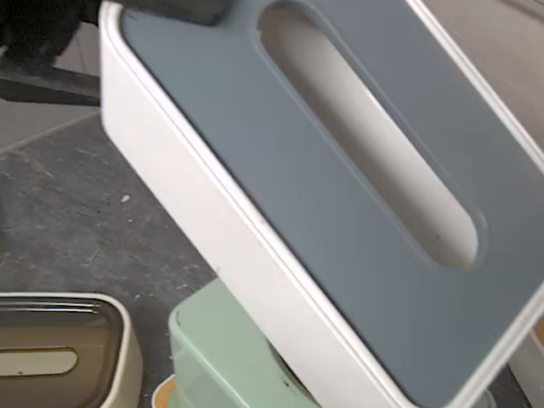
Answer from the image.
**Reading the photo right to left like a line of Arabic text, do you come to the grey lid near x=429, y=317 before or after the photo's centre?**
Before.

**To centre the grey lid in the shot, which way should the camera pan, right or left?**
Right.

